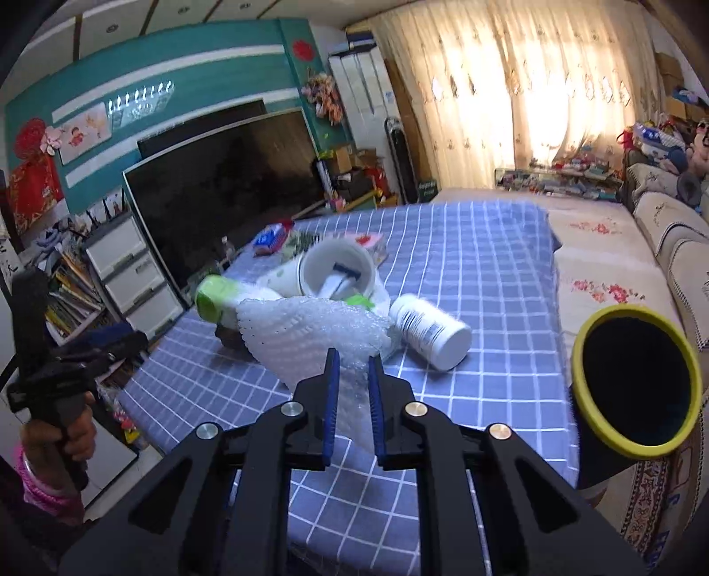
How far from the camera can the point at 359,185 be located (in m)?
2.192

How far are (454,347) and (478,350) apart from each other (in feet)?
0.135

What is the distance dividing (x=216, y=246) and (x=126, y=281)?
0.676 metres

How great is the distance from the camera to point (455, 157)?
2479 mm

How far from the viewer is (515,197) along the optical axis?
74.40 inches

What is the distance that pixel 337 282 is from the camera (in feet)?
1.124

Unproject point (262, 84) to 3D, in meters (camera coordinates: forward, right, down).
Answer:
(1.745, -0.760, -1.754)

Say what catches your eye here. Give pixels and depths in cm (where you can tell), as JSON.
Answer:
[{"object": "white foam net", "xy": [310, 336]}, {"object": "white pill bottle", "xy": [432, 330], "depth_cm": 23.0}]

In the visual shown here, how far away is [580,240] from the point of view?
3.819 ft

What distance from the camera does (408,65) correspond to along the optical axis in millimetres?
2098

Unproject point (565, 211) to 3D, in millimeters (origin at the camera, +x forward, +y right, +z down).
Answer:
(1476, 1554, -577)

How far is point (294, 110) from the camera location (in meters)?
1.784

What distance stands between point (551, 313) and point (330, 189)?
2086 mm

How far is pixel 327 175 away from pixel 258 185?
0.583 metres

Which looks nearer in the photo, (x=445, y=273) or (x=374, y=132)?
(x=445, y=273)

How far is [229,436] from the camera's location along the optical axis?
67mm

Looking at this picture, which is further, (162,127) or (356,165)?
(356,165)

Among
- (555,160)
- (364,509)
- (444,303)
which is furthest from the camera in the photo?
(555,160)
